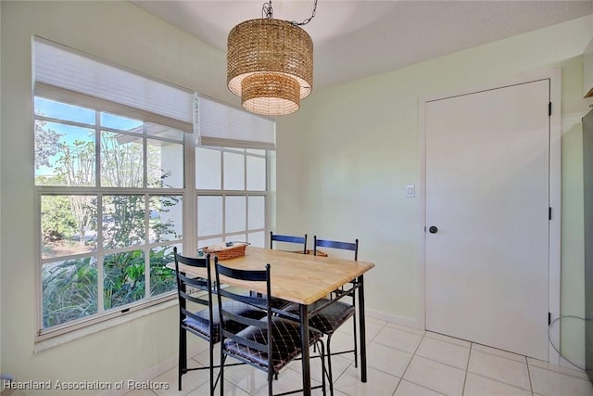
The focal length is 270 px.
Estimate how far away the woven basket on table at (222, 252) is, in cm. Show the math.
Edges: (201, 250), (248, 245)
True size ≈ 32.9 cm
Apparent size = √((248 − 201)² + (250 − 245)²) = 47 px
Depth = focal length × true size ÷ apparent size = 270 × 32.9 ÷ 47 = 189.0 cm
